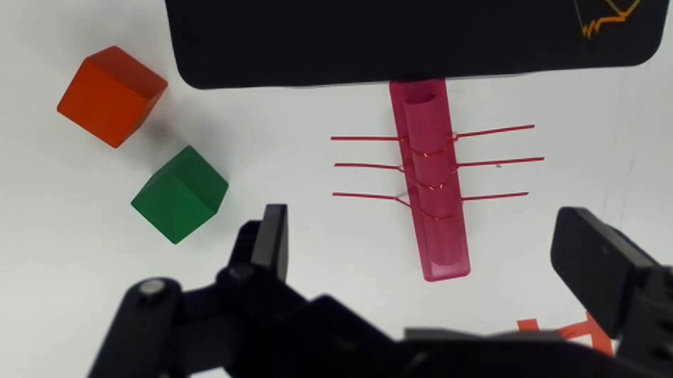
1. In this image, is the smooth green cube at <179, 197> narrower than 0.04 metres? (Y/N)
N
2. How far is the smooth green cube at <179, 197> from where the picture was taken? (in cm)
The depth is 40.1 centimetres.
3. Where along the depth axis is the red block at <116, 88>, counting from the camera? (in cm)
That's 36.4 centimetres.
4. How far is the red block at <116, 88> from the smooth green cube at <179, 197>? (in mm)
It's about 92 millimetres.
